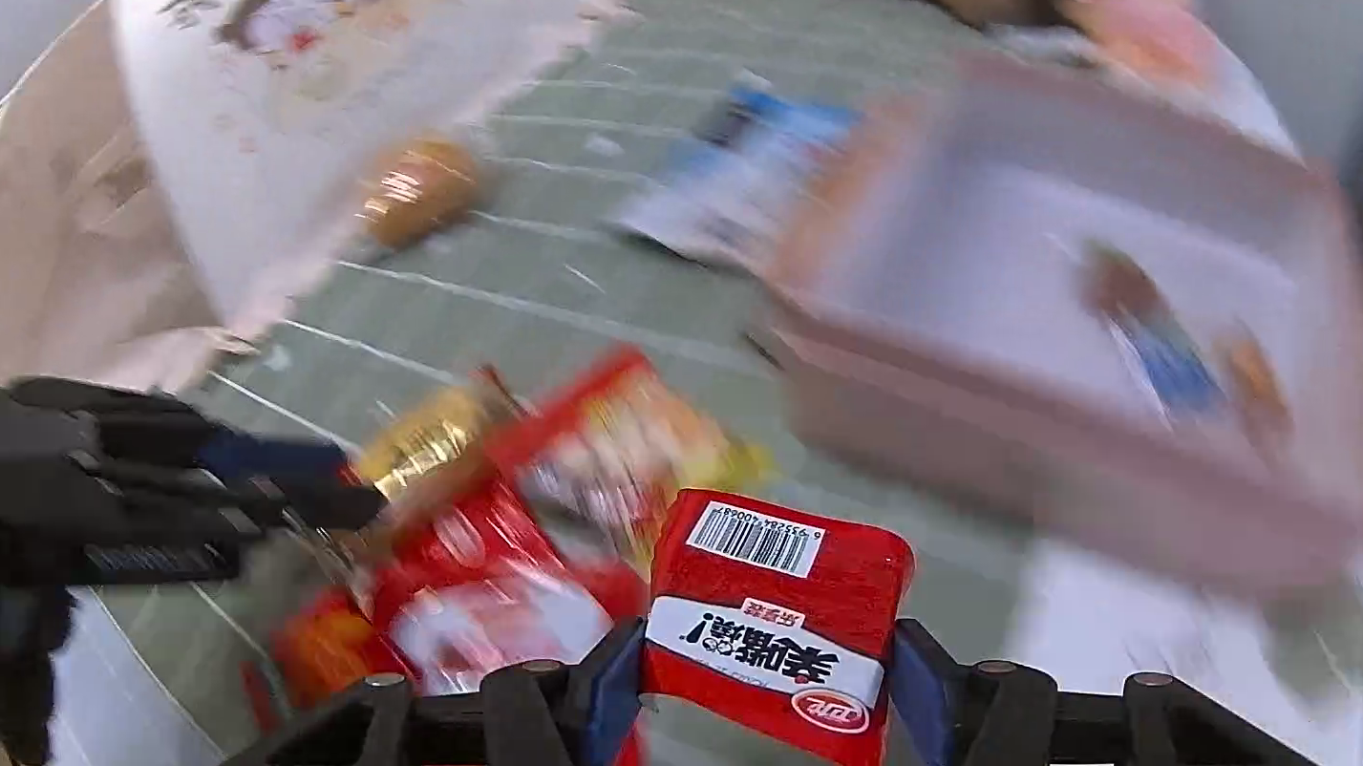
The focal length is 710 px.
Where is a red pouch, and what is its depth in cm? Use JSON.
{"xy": [771, 615], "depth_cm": 12.4}
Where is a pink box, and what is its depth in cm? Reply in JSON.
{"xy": [941, 348], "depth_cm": 19.5}
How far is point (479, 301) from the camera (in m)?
0.325
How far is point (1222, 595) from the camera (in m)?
0.211
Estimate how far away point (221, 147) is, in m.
0.315
